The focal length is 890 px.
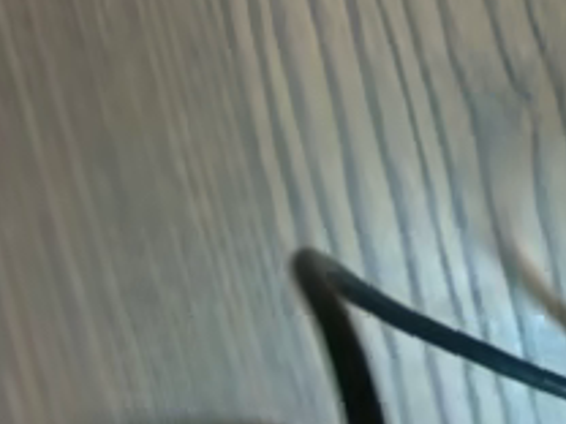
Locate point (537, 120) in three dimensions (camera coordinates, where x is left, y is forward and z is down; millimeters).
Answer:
(-57, 193, -20)

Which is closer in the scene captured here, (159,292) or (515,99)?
(515,99)

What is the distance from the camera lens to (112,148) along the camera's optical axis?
0.238m

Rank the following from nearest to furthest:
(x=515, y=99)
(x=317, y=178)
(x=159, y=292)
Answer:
(x=515, y=99) < (x=317, y=178) < (x=159, y=292)

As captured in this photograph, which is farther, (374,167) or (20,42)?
(20,42)

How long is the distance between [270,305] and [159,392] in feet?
0.139

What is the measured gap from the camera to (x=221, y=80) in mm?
223

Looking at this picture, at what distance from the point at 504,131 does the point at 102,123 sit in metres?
0.104

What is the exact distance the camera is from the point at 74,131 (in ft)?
0.793

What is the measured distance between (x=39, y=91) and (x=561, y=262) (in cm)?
14.0

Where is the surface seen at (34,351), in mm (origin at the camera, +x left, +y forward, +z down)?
(67, 257, 39)

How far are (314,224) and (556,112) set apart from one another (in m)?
0.064

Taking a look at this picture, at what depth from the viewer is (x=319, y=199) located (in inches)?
8.54

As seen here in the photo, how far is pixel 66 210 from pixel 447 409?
0.112 meters

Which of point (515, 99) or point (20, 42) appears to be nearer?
point (515, 99)

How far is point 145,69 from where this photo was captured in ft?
0.758

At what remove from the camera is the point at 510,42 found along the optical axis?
0.632 feet

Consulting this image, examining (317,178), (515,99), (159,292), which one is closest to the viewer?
(515,99)

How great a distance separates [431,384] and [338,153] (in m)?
0.060

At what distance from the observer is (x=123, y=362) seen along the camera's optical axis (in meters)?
0.246

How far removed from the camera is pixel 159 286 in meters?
0.238

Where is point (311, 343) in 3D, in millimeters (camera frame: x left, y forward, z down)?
(-8, 222, 33)

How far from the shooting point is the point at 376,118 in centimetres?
20.8
